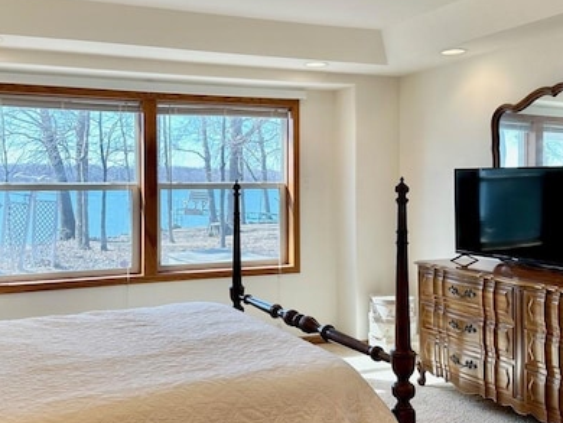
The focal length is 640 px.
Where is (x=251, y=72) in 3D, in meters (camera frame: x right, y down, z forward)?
(-0.23, -1.05, 4.80)

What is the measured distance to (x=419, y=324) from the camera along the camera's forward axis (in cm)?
444

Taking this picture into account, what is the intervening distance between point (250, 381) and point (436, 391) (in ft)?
8.15

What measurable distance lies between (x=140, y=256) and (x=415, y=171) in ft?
7.50

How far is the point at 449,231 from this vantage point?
15.9 feet

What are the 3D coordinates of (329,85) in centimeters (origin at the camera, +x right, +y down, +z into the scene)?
(39, -102, 516)

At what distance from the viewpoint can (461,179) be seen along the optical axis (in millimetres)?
4288

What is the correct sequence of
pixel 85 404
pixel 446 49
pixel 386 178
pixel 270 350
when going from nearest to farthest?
1. pixel 85 404
2. pixel 270 350
3. pixel 446 49
4. pixel 386 178

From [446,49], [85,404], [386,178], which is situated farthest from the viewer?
[386,178]

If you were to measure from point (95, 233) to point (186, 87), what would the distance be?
4.24 ft

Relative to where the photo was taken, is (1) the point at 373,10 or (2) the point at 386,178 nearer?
(1) the point at 373,10

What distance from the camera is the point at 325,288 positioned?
5476 mm

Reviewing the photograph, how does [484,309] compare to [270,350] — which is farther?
[484,309]

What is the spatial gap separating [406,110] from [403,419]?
3.31 m

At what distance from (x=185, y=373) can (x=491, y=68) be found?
3.23 meters

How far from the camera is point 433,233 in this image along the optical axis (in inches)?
198

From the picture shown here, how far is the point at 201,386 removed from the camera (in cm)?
207

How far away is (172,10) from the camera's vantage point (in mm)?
3929

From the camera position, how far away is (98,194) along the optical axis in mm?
4642

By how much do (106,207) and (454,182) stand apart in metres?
2.55

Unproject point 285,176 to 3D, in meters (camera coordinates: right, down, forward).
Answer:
(0.03, -0.29, 5.32)

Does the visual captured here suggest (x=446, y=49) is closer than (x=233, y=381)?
No

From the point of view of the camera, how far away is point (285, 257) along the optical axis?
5.34m
